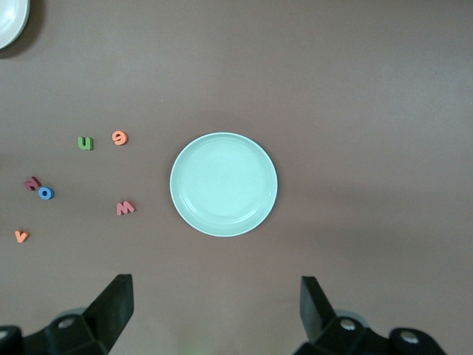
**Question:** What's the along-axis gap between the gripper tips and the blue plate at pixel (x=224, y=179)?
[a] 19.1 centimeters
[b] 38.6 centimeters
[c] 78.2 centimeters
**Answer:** b

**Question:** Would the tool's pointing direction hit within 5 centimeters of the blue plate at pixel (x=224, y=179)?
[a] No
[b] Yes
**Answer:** b

